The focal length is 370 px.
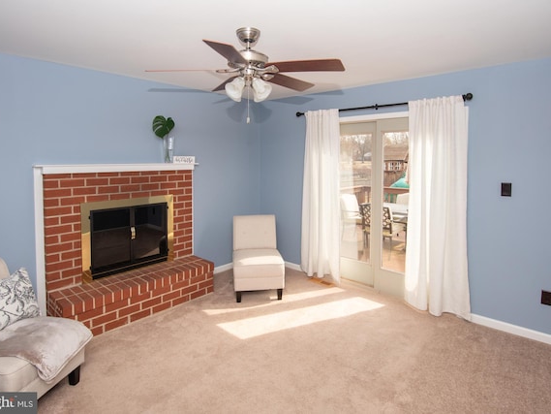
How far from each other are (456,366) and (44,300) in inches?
138

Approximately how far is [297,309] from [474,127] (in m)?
2.41

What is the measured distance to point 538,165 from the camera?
9.92 ft

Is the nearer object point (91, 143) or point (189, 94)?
point (91, 143)

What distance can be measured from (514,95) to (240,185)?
3.31 metres

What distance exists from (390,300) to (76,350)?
9.83 feet

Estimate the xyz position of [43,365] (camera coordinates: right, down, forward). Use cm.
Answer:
(-135, 92, 216)

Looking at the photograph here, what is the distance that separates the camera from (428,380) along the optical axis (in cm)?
255

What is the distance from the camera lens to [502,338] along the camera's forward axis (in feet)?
10.3

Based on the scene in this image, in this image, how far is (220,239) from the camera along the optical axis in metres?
4.96

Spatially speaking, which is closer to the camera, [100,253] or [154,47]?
[154,47]

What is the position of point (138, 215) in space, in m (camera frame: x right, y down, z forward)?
(-1.47, 0.09, 4.00)

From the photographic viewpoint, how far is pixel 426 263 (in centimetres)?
364

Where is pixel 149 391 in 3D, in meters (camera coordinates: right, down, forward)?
(-0.83, 1.22, 2.45)

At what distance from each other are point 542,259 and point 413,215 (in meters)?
1.12

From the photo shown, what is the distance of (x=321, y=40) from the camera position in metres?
2.59

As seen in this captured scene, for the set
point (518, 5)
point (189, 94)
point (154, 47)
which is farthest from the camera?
point (189, 94)

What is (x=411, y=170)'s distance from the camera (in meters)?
3.70

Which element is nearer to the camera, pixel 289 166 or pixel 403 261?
pixel 403 261

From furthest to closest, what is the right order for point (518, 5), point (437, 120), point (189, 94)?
point (189, 94)
point (437, 120)
point (518, 5)

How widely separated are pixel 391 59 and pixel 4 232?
3.52 metres

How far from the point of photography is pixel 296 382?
254 cm

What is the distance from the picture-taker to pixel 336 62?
6.45 feet
